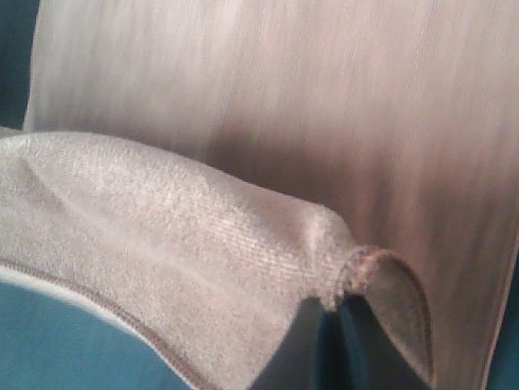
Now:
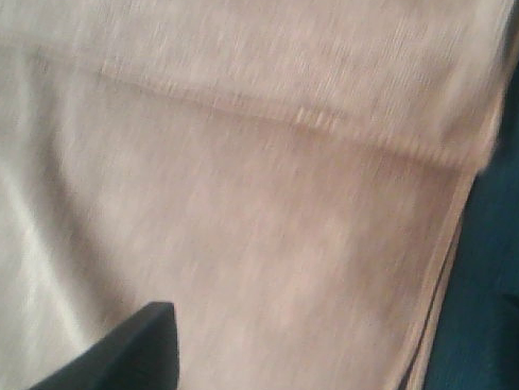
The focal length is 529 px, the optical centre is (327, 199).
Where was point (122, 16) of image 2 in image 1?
out of view
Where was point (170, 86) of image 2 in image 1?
out of view
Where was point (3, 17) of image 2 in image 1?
out of view
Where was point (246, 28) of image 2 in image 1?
out of view
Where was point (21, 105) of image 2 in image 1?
out of view
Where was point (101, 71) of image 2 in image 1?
out of view
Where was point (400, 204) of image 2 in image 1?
out of view
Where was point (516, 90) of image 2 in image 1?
out of view
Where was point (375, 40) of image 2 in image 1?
out of view
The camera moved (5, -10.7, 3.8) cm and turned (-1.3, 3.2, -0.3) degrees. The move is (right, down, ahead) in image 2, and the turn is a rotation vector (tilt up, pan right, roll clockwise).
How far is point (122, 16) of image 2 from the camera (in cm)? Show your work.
Same point in image 1: out of view, so can't triangulate
Depth ≈ 22.9 cm
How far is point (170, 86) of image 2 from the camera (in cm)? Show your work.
Same point in image 1: out of view, so can't triangulate
Depth ≈ 22.0 cm
